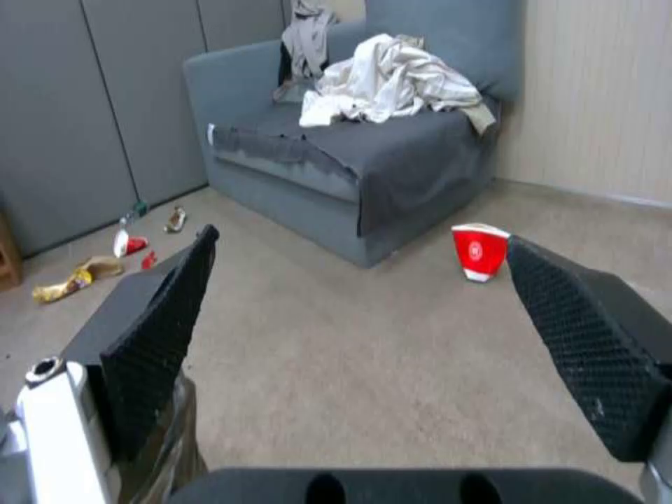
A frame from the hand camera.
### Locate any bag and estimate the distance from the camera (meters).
(171, 448), 0.33 metres

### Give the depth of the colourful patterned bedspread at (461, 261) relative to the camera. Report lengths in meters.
Not visible

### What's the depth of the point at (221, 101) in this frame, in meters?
1.80

